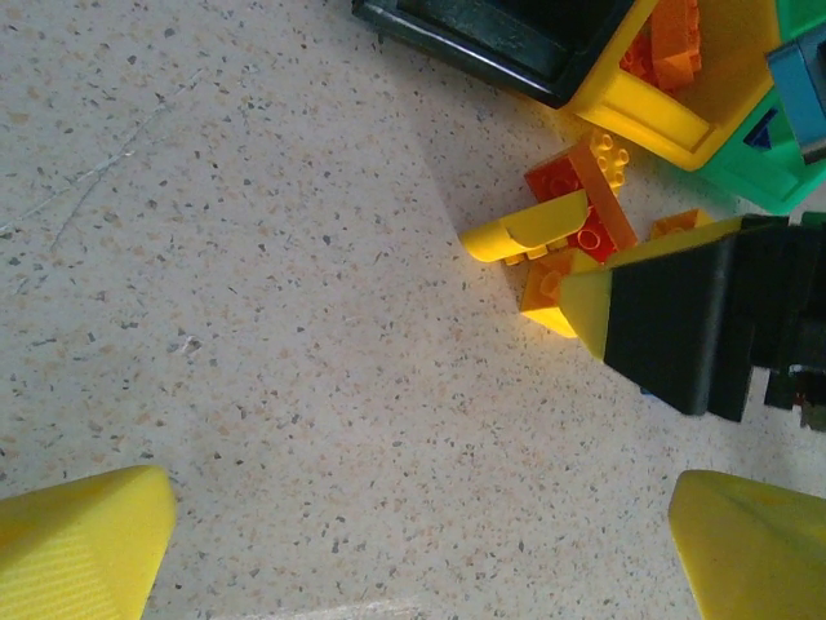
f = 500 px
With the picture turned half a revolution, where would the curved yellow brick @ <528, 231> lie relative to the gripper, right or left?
left
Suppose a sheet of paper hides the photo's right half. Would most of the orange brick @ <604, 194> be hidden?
yes
